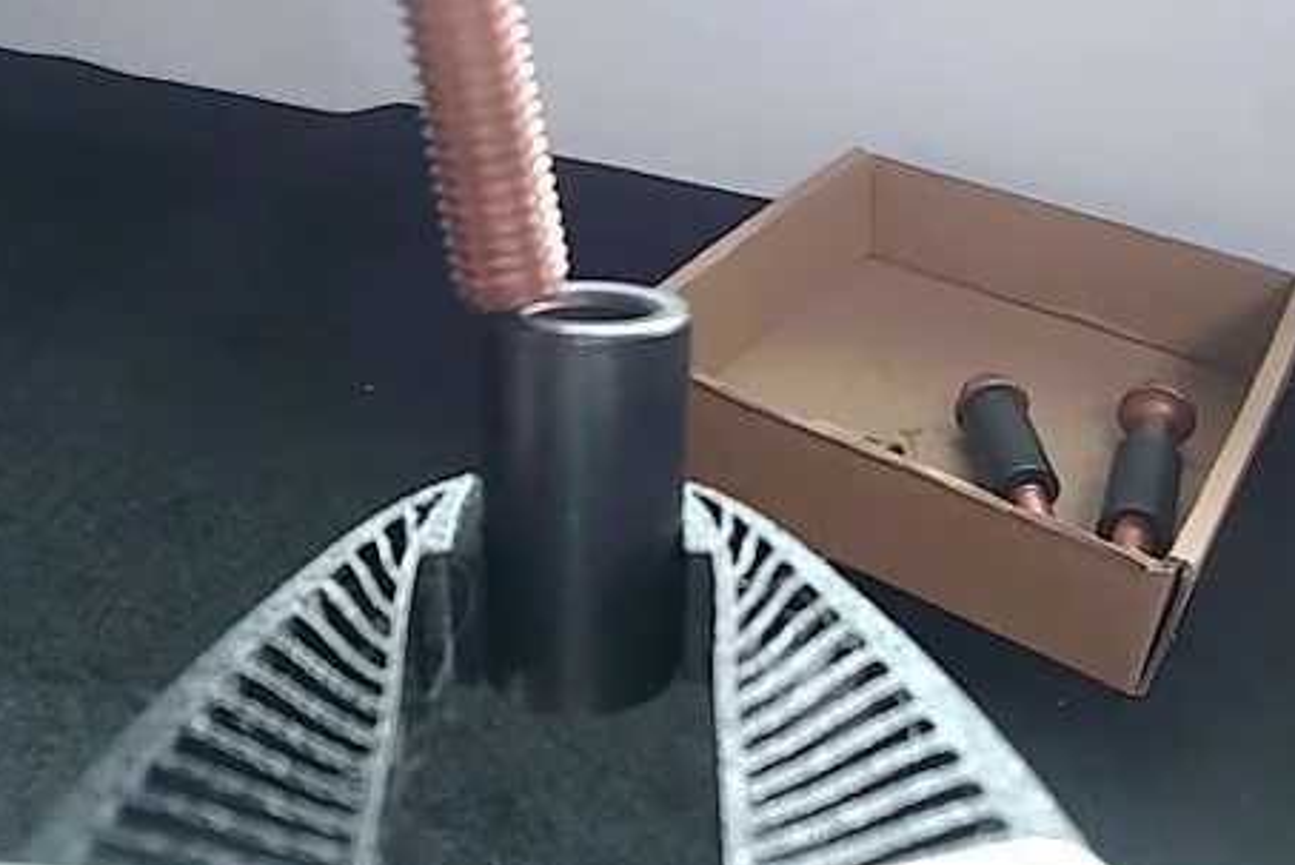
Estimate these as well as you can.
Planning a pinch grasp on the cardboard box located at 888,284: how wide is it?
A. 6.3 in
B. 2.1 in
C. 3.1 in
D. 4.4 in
A.
